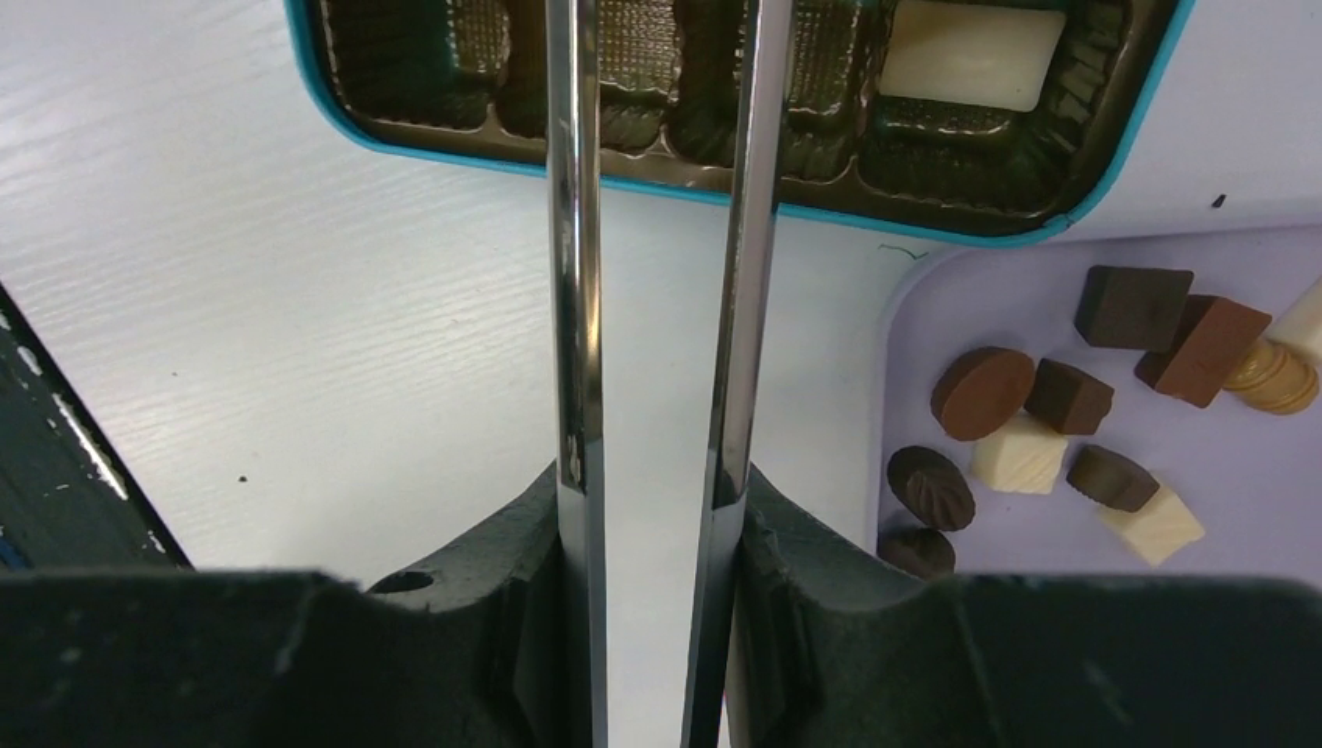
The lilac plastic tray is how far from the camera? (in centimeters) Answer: 25.3
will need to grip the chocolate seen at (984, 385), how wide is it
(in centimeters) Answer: 3.5
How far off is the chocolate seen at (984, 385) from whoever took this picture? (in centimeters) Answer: 22.6
